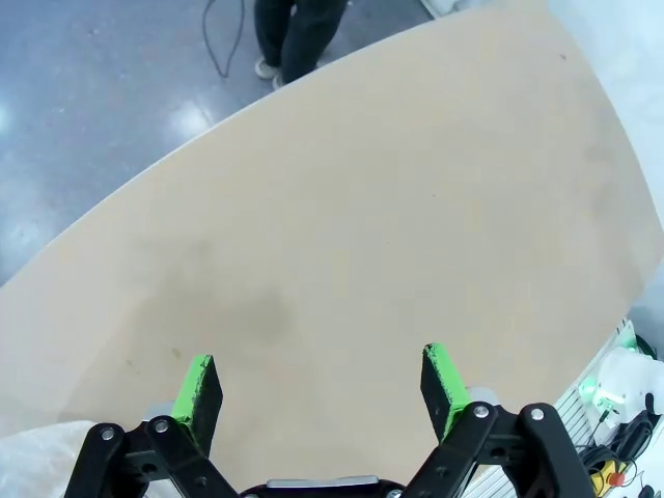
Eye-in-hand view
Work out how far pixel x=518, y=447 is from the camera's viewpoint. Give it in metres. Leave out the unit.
0.089
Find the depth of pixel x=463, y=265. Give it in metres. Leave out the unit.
0.460
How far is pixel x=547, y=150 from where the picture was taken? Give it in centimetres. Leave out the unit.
49.9
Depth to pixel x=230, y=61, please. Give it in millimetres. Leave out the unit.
1304
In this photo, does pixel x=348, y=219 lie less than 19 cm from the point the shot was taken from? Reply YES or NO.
NO.
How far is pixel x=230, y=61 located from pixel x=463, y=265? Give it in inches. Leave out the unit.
50.1
